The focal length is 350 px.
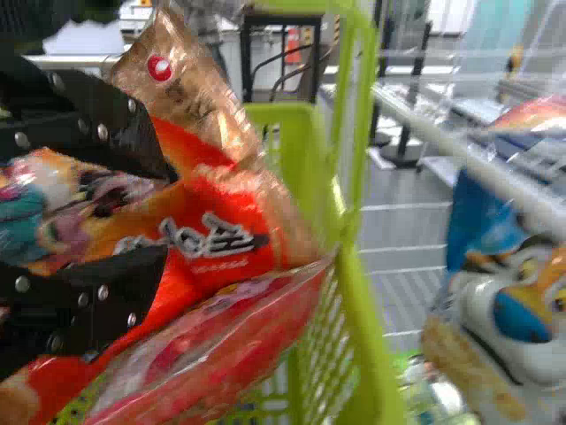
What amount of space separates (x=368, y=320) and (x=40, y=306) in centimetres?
15.4

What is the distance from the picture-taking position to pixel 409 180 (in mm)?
2323

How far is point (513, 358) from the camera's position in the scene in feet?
0.963

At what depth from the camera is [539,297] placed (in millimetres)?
285

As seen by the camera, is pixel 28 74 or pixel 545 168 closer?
pixel 28 74

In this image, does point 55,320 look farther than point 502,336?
No

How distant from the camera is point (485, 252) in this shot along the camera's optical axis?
1.105 ft

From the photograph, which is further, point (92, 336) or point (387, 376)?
point (387, 376)

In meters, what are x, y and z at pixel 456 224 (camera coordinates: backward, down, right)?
(-0.385, 0.016, 0.188)

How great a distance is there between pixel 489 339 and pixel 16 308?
353 millimetres

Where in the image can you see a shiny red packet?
(239, 354)

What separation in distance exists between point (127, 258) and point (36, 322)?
43 mm

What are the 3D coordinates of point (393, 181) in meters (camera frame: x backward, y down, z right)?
(-2.314, -0.196, 0.704)

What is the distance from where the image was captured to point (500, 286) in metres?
0.317

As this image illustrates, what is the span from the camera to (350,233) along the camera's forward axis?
22.1 centimetres

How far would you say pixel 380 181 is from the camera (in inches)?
91.18

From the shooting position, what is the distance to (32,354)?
4.11 inches

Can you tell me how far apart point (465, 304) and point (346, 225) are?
0.203m
